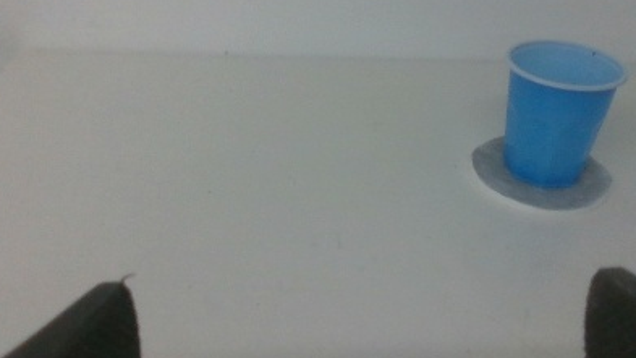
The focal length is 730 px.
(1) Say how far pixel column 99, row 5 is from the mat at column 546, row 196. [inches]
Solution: 15.2 in
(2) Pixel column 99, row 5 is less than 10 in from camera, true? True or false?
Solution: false
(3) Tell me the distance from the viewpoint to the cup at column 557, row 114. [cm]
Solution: 41.9 cm
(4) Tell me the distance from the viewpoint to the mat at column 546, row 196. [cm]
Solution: 45.3 cm
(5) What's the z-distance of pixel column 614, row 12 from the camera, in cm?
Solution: 62.7 cm
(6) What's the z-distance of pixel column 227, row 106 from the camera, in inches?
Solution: 21.6 in
